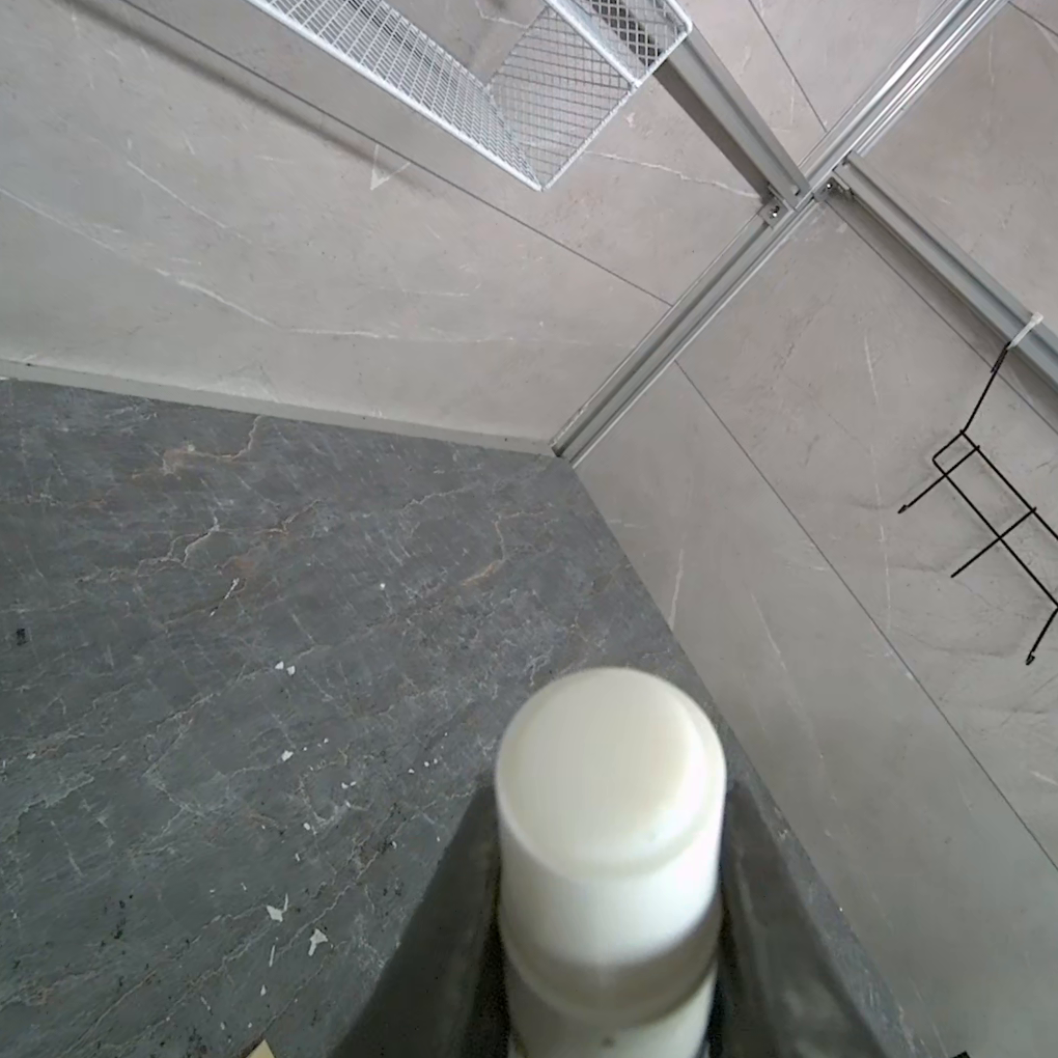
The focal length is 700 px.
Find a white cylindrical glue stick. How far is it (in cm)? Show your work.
Pixel: (612, 766)
Endpoints: (501, 880), (717, 880)
Apparent span = 717 - 501 = 216 px
True span: about 2.1 cm
Distance = focal length * true span / apparent span = 700 * 2.1 / 216 = 6.8 cm
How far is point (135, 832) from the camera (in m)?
0.322
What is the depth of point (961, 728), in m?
0.690
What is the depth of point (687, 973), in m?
0.070
